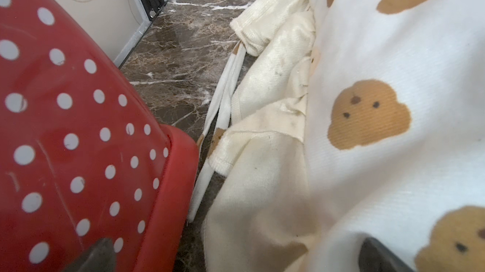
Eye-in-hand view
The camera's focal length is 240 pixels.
Q1. From the camera's viewpoint, on which side of the red toaster near (4, 121) is the ruffle near (268, 106) located: left or right?
A1. right

Q2. Interpolating halfway from the red toaster near (4, 121) toward the ruffle near (268, 106), is the new point to the right or left of where you started?
A2. right

Q3. Applying a synthetic depth-of-field filter focused right near the lens, which would lose less detail, the ruffle near (268, 106) or the red toaster near (4, 121)?
A3. the red toaster

